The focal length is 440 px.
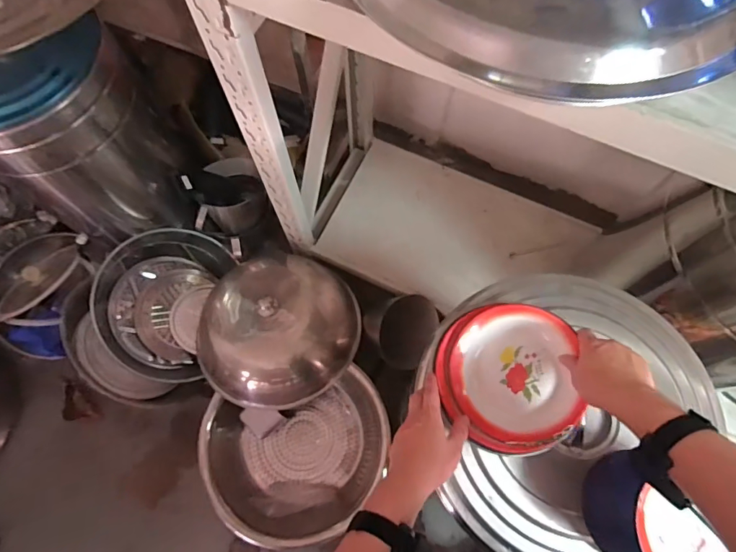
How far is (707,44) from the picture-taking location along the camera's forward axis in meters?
0.51

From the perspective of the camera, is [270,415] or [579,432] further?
[270,415]

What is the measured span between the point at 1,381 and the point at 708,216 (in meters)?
1.91

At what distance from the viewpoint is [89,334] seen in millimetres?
1287

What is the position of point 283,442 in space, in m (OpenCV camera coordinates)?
(-0.279, 0.547, 1.454)

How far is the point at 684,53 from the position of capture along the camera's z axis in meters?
0.52

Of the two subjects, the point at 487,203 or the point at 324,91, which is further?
the point at 487,203

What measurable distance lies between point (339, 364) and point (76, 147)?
36.62 inches

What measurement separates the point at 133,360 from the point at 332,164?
93.8 centimetres

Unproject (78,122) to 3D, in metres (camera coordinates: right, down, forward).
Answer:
(-0.691, -0.366, 1.054)

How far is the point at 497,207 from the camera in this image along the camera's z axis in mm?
1507

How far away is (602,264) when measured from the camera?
4.459ft

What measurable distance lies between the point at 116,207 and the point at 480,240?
3.881 ft

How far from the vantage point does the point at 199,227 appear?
1410 mm

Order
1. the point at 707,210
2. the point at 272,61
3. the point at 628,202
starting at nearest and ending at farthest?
the point at 707,210 < the point at 272,61 < the point at 628,202

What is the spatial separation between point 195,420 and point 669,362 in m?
1.38

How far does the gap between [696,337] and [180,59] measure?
168.0 cm

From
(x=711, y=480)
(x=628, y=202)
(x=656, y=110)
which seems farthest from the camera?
(x=628, y=202)

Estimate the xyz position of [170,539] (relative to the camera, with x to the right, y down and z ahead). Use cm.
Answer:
(-62.3, 83.1, 139.6)

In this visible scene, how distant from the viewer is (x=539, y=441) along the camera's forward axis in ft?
2.00

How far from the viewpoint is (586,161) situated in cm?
160.3

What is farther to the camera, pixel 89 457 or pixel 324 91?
pixel 89 457

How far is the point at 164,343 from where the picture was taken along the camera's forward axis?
4.758ft
